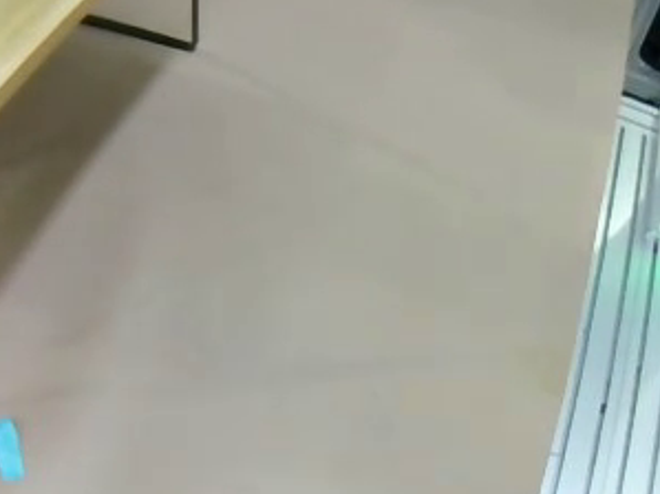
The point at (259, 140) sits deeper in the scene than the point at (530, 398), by 4.7 inches.
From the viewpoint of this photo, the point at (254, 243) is 23.8 inches away.
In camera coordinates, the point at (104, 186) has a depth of 24.5 inches.
